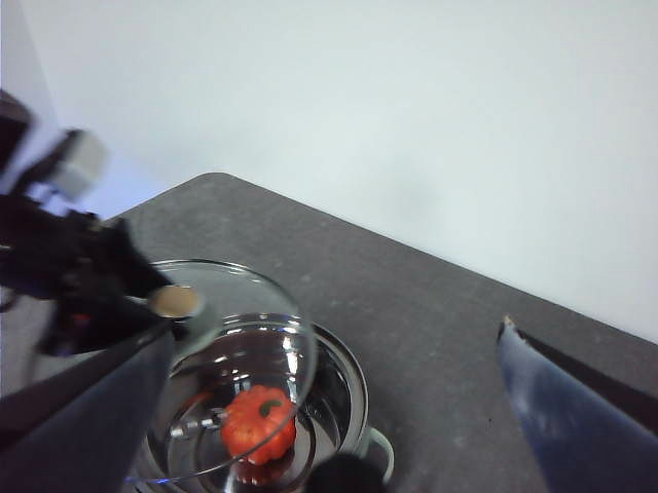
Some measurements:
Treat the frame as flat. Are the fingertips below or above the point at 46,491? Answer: above
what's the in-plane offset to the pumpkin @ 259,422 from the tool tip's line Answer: left 8.0 cm, then down 27.8 cm
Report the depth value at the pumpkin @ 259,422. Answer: around 48.7 cm
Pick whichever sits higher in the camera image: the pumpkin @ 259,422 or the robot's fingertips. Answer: the robot's fingertips
